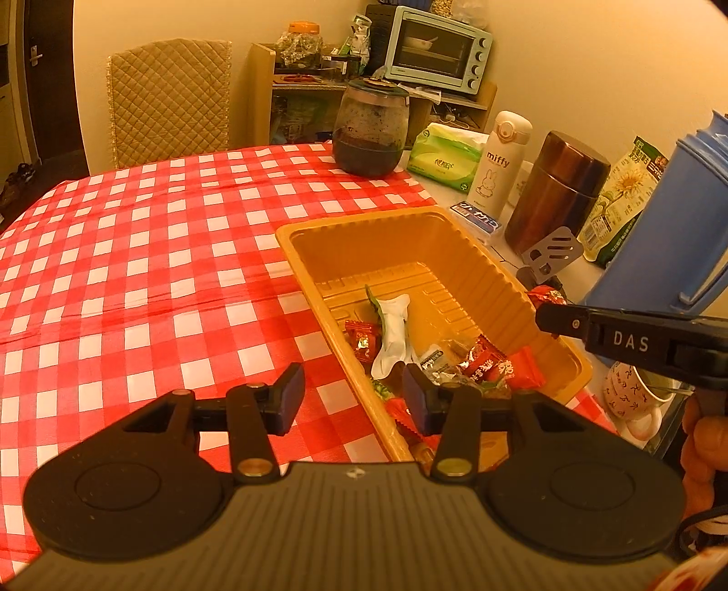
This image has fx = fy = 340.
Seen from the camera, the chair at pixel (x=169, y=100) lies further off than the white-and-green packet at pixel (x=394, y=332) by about 562mm.
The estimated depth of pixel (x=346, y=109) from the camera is 506mm.
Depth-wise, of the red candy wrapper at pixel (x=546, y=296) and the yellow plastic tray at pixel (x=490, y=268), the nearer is the red candy wrapper.
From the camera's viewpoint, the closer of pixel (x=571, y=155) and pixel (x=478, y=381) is pixel (x=478, y=381).
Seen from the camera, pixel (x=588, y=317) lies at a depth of 146mm.
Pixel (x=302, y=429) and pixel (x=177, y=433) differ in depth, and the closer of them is pixel (x=177, y=433).
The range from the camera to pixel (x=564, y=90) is 842mm.
